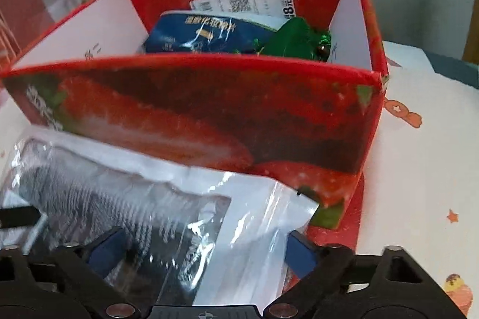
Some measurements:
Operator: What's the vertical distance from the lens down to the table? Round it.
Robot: 18 cm.
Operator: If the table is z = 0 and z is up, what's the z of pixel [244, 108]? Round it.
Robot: 10 cm.
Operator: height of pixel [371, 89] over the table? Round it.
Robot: 12 cm.
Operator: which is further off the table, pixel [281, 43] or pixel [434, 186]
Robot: Pixel [281, 43].
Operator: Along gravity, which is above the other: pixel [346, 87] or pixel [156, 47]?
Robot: Pixel [346, 87].
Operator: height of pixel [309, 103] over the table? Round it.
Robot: 11 cm.
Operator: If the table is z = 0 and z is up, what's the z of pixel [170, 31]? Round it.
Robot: 7 cm.
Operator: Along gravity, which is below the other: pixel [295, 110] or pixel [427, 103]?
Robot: Pixel [427, 103].
